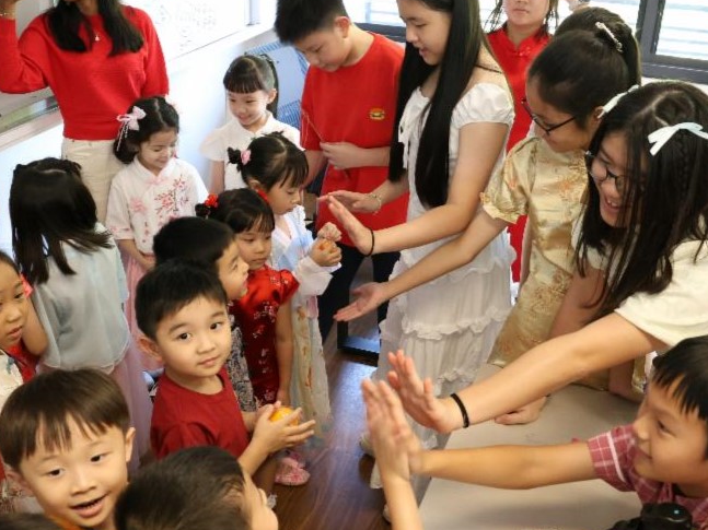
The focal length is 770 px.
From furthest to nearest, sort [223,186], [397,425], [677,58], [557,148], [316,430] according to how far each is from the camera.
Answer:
[677,58] > [223,186] > [316,430] > [557,148] > [397,425]

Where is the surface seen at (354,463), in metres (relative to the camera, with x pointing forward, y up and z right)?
(2.68, -0.70, 0.00)

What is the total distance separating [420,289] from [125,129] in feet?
4.37

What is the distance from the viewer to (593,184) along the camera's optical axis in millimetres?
1466

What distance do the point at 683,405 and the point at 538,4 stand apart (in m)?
2.44

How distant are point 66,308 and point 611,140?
1.49 meters

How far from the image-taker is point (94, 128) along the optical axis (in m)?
2.81

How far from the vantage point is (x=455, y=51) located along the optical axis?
73.9 inches

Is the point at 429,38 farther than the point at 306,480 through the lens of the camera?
No

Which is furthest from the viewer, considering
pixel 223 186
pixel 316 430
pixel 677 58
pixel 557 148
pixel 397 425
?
pixel 677 58

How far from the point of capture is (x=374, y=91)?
237cm

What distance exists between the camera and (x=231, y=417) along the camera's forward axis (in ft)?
5.56

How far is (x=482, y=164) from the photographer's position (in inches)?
74.0

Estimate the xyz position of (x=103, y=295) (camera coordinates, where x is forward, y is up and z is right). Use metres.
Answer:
(2.15, -0.09, -0.70)

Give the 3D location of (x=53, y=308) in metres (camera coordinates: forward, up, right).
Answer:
(2.08, -0.12, -0.81)

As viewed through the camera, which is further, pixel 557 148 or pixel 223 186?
pixel 223 186

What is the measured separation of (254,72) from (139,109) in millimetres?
497

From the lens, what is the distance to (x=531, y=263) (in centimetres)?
178

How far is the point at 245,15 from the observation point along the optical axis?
4515 mm

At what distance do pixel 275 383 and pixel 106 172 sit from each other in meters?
1.13

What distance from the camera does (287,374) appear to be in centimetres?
224

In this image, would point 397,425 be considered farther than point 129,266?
No

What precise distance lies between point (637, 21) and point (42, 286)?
3.94 m
